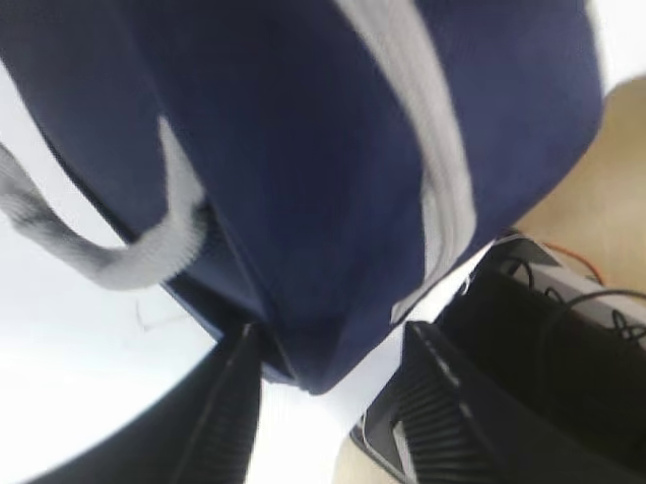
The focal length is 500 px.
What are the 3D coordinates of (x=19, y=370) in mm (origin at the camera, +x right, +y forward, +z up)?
(-191, 320, -81)

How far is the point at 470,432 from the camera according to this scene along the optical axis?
0.246 ft

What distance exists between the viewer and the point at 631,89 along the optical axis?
119.9cm

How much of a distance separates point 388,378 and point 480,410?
0.274 metres

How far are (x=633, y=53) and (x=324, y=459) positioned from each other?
1.198 feet

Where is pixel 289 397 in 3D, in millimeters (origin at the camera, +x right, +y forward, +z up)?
(-22, 337, -103)

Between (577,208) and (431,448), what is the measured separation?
4.062 ft

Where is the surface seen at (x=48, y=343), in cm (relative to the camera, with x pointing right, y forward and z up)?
(-17.4, 32.2, -6.4)

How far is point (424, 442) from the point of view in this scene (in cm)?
10.2

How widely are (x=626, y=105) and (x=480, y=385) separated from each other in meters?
1.355

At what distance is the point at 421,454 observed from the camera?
0.104m

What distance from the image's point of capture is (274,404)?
1.103 ft

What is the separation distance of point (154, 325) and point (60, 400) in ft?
0.240

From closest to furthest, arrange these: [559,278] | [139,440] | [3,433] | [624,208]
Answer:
[139,440]
[3,433]
[559,278]
[624,208]

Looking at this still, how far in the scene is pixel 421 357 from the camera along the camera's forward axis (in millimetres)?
101

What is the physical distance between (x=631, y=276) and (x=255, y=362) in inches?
52.27

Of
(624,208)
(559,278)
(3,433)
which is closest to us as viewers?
(3,433)

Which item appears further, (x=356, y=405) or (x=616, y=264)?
(x=616, y=264)

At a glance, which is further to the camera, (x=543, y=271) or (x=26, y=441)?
(x=543, y=271)

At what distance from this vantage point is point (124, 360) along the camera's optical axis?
1.072 ft

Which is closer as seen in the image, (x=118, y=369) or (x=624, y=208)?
(x=118, y=369)

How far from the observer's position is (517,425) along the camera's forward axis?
0.077 m

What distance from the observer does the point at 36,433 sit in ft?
1.051
